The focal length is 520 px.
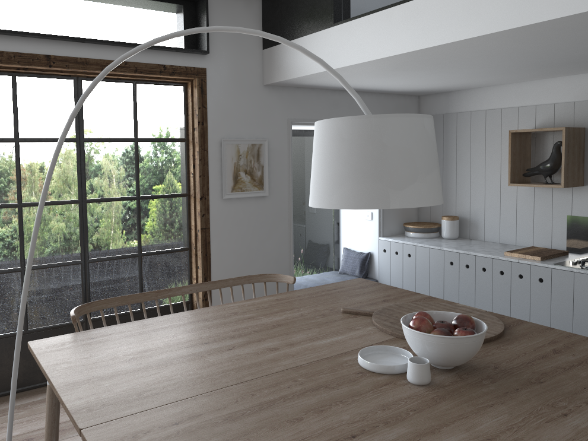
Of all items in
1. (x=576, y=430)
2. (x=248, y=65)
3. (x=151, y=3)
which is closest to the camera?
(x=576, y=430)

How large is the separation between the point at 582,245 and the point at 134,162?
11.5 ft

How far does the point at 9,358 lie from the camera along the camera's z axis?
11.3 feet

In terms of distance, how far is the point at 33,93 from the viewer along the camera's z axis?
11.1 feet

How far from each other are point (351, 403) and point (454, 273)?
303cm

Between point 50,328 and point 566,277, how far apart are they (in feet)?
11.8

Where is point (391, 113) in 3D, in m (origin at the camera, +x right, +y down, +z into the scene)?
(0.95, -1.06, 5.18)

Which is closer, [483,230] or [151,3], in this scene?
[151,3]

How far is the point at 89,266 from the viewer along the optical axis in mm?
3711

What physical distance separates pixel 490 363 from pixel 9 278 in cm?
295

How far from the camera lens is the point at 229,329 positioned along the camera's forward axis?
2504 mm

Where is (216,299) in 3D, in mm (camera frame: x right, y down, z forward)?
(-619, 629, 4193)

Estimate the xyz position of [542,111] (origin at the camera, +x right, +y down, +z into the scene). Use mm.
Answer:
(2035, -900, 4399)

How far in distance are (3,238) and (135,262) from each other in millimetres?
931

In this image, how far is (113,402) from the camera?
69.4 inches

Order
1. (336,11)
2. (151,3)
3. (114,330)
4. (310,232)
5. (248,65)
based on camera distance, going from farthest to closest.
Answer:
1. (310,232)
2. (248,65)
3. (151,3)
4. (336,11)
5. (114,330)

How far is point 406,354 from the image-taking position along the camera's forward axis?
2.15m

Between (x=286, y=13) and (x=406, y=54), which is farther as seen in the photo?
(x=286, y=13)

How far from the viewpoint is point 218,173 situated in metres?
4.10

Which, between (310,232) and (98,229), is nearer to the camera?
(98,229)

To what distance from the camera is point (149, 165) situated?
3.90 meters

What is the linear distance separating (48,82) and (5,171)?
2.18ft

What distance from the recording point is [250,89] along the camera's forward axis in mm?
4197
